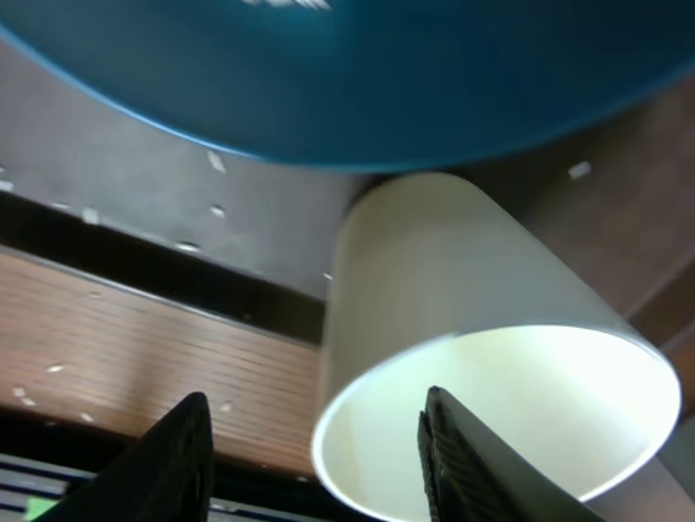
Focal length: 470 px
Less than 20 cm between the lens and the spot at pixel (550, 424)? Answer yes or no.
Yes
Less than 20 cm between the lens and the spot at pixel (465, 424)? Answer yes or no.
Yes
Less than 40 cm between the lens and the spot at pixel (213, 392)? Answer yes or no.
Yes
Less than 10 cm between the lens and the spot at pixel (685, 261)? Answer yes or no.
No
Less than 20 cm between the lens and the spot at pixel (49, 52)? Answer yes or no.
Yes
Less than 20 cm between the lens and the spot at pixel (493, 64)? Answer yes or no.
Yes
